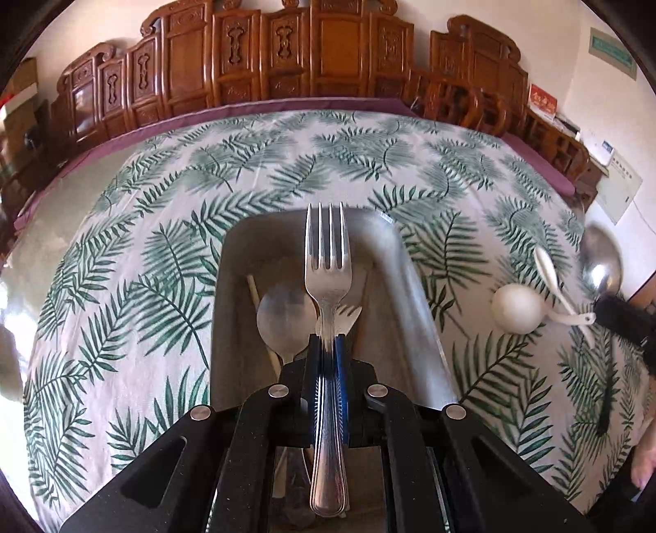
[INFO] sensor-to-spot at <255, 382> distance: 6.1 inches
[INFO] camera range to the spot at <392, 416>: 2.6 inches
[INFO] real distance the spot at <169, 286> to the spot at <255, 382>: 4.8 inches
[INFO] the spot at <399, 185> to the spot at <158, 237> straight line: 11.7 inches
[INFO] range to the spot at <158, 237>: 9.1 inches
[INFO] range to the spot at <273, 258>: 8.1 inches
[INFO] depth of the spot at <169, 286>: 7.8 inches
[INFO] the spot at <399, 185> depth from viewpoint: 11.8 inches
